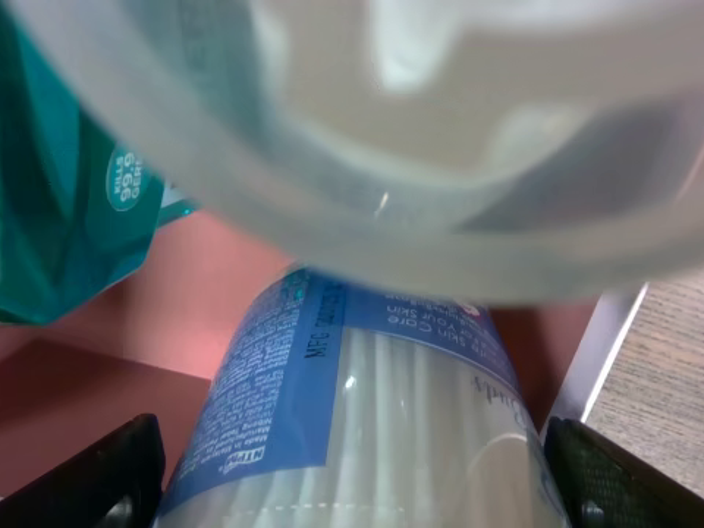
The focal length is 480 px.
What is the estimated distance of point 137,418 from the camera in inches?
3.42

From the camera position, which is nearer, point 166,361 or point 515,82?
point 515,82

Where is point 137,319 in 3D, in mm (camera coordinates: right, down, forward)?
(-94, 24, 210)

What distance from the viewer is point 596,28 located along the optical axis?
0.520 feet

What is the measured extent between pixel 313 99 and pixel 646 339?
164mm

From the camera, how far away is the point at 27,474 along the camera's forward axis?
0.15 m

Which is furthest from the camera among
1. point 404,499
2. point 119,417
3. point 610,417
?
point 610,417

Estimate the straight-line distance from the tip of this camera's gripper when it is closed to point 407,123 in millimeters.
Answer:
111

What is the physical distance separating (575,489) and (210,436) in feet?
0.21

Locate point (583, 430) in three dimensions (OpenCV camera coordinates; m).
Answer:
(0.041, 0.029, 0.082)

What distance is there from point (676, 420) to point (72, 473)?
230 millimetres

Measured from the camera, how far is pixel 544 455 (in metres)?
0.09

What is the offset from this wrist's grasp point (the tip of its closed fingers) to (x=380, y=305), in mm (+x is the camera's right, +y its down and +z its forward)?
(3, -26, 2)

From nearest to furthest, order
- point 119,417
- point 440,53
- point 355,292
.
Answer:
point 355,292 → point 440,53 → point 119,417

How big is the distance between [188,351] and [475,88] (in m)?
0.16

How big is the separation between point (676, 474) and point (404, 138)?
19.7 centimetres

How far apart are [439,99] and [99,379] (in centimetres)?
17.6

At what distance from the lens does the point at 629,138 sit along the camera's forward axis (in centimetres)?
17.2

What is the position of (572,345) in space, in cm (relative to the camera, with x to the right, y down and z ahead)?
(5.2, 1.9, 11.1)

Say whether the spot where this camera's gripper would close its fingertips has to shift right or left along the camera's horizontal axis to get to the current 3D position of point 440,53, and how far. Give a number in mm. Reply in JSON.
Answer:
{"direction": "right", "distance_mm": 27}

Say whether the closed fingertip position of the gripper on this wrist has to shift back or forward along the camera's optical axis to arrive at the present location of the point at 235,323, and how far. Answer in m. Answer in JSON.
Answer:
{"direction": "forward", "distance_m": 0.111}

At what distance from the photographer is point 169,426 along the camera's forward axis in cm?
18.7

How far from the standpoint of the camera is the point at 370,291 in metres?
0.10

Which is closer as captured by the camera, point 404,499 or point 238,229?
point 404,499

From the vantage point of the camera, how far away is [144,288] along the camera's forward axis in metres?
0.20

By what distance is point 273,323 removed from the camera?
0.10 m

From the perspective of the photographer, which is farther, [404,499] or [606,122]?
[606,122]
